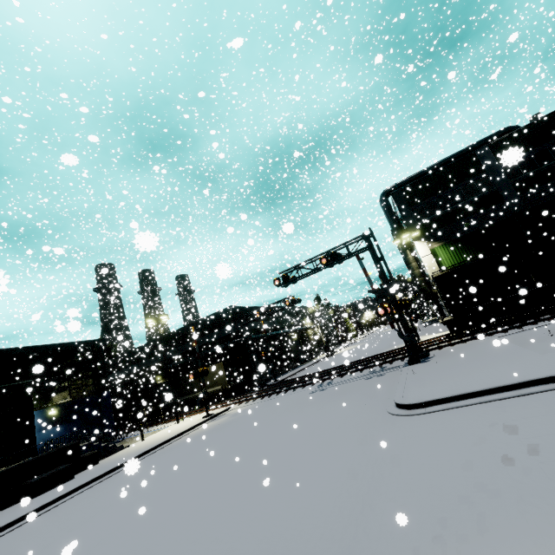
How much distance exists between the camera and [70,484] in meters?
14.8

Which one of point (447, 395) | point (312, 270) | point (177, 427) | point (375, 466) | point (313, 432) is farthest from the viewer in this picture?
point (177, 427)

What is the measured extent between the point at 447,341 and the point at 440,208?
13862 millimetres

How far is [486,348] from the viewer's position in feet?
47.3

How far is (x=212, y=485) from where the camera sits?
29.6ft

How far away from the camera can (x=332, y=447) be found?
8.84 metres

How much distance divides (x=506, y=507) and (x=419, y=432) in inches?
148

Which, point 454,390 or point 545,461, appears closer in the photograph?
point 545,461

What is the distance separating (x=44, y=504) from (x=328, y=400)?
1415 centimetres

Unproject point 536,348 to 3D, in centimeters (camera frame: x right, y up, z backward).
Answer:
(1235, -337, -1324)

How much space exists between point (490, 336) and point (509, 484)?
1564 cm

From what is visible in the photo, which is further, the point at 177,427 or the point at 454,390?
the point at 177,427

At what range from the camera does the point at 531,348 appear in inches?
533

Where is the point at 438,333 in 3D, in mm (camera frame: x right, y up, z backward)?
(16322, -5675, -28156)

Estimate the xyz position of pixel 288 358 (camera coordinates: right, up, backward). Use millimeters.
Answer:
(1779, -13304, -45531)

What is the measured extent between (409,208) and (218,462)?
90.0 ft

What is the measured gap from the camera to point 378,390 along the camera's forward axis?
14.2 meters

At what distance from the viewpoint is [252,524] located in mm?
6098

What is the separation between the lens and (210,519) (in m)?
6.95

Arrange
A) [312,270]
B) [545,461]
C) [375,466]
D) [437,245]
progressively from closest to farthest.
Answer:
[545,461]
[375,466]
[312,270]
[437,245]

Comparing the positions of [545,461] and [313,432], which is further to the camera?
[313,432]

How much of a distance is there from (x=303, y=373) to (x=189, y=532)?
30.5 meters

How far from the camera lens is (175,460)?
44.5ft
